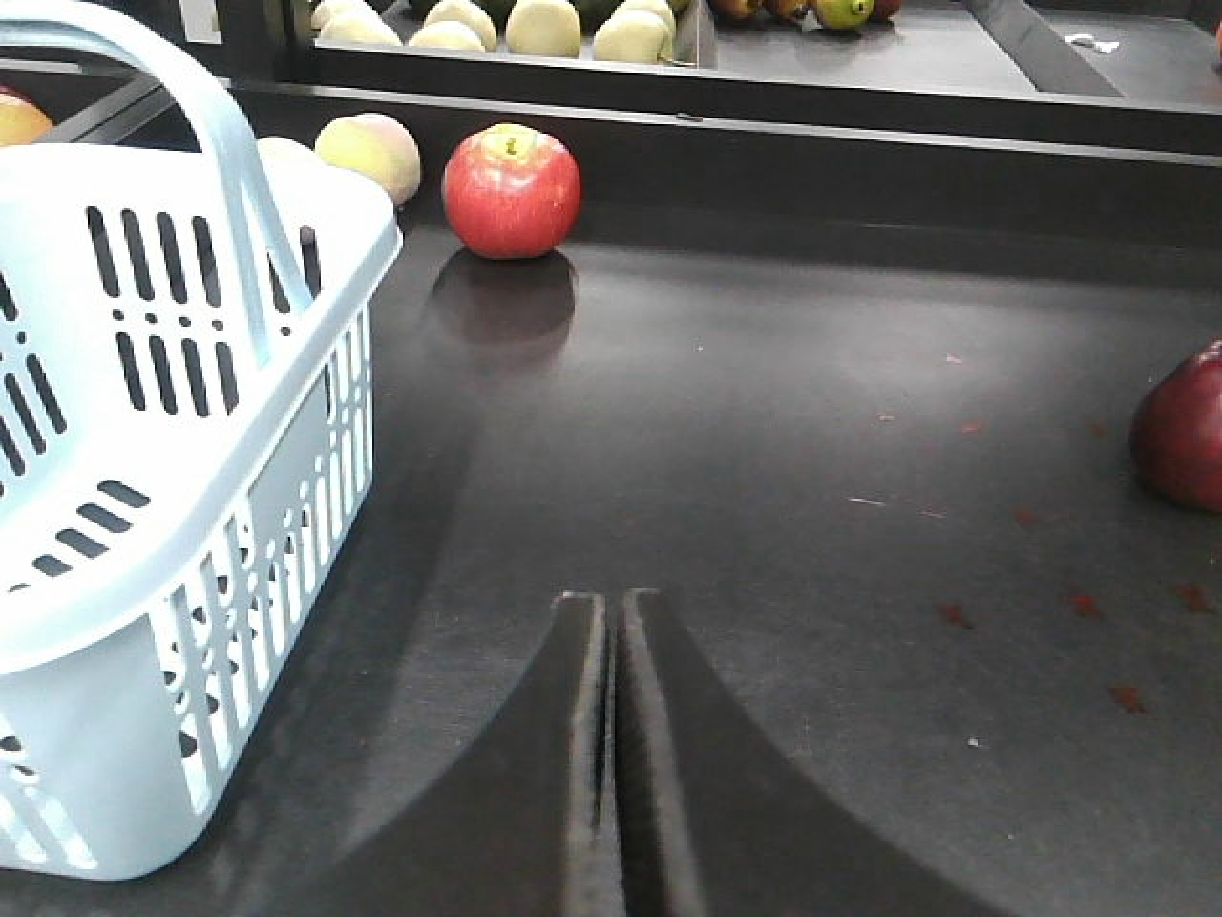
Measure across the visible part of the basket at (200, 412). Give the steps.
Actual size ≈ 24.2 cm
Edge pixels: (200, 67), (200, 833)
Apparent size = 833 - 67 = 766 px
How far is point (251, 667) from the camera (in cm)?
33.7
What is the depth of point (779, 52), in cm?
117.0
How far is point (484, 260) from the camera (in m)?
0.70
